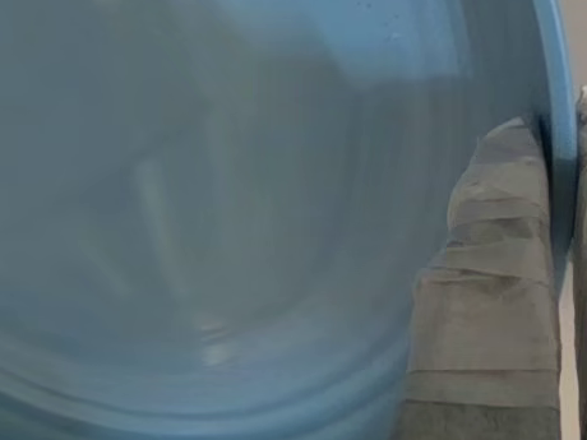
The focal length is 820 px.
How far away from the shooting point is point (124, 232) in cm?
21.9

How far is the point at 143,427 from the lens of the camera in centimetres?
22.1

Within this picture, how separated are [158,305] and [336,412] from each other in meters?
0.055

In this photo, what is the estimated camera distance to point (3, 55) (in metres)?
0.209

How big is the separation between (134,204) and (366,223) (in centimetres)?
6.2

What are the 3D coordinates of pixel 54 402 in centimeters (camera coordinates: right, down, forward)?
(-5.8, 4.6, 22.8)

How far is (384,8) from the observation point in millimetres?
163

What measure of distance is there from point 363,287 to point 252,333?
35 mm

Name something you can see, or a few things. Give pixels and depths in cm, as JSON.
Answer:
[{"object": "plate", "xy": [55, 98], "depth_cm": 21.1}]

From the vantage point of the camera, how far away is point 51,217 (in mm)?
222

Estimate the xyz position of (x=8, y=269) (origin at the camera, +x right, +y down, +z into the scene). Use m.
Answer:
(-0.069, 0.012, 0.229)

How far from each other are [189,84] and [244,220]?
3.4cm

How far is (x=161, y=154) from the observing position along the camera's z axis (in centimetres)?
20.9

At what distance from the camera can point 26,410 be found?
0.228 metres

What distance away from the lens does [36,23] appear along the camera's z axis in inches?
8.01

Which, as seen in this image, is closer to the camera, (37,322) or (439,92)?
(439,92)
